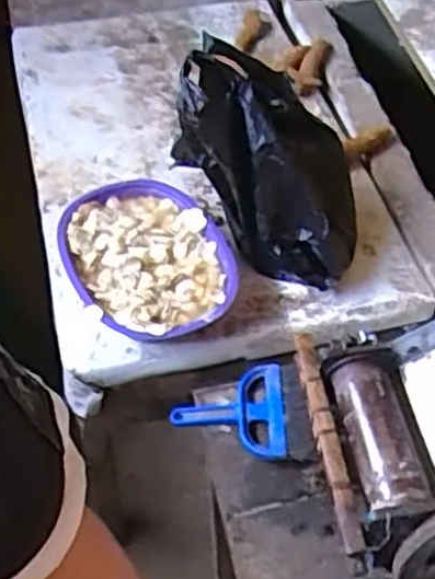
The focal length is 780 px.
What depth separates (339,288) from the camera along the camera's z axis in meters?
1.172

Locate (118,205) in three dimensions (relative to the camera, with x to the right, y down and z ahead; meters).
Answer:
(-0.146, -0.127, 1.178)

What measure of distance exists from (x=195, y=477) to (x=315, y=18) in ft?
3.215

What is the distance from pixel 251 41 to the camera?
1592 mm

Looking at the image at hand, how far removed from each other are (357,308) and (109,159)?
500 mm

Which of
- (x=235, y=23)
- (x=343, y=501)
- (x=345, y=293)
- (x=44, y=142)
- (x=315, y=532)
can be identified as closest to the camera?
(x=343, y=501)

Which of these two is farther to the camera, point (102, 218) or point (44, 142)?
point (44, 142)

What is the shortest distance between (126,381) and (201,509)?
546 millimetres

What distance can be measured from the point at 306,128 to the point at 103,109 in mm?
461

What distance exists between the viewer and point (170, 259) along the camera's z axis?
110.0cm

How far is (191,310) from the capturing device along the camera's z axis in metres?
1.057

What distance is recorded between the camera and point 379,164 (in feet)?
4.333

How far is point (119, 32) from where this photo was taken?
159.6 centimetres

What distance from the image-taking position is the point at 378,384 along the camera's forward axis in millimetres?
742

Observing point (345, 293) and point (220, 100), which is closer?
point (220, 100)

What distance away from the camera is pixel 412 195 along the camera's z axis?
50.41 inches

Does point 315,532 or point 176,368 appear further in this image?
point 176,368

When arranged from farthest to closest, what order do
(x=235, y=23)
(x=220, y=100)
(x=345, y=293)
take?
1. (x=235, y=23)
2. (x=345, y=293)
3. (x=220, y=100)

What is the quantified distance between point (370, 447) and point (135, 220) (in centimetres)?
56.9

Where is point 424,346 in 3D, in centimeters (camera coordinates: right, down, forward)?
(20.5, 5.6, 76.7)

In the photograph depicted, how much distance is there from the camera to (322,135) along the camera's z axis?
1.134m

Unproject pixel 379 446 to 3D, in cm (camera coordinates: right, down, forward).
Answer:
(14.7, 14.1, 70.8)

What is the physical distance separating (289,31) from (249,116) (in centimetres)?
62.5
